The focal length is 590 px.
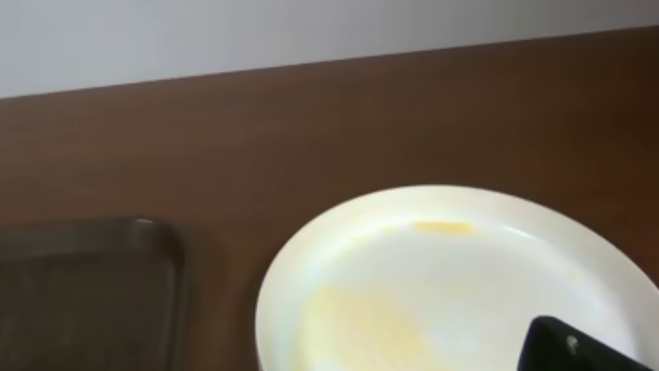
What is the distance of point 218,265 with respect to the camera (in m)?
0.37

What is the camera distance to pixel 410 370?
301 mm

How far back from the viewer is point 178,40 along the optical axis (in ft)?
1.93

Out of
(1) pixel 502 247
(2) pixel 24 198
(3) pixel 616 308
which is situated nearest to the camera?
(3) pixel 616 308

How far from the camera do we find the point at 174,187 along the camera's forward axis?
17.31 inches

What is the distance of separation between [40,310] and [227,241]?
0.399ft

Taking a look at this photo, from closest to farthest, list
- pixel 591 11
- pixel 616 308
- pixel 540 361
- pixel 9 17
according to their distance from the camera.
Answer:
pixel 540 361 < pixel 616 308 < pixel 9 17 < pixel 591 11

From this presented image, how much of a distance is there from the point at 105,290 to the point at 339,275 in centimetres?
14.0

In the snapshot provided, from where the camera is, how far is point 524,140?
0.48m

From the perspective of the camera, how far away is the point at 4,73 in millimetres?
577

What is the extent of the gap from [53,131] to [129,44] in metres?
0.12

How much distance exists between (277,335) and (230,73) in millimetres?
373

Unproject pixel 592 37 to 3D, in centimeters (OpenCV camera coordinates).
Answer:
(26.6, -15.4, 63.6)

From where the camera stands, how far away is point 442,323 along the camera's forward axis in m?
0.32

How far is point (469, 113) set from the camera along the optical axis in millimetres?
517

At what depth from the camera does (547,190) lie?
42.1 cm

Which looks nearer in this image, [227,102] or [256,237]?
[256,237]

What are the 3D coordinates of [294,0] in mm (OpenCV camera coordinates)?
(-36, -187, 584)

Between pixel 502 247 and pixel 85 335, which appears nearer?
pixel 85 335

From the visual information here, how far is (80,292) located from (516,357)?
0.24 meters

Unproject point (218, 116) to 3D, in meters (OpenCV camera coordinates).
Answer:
(-0.104, -0.064, 0.534)

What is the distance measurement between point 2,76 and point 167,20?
19.3 centimetres

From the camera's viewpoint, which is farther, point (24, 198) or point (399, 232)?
point (24, 198)
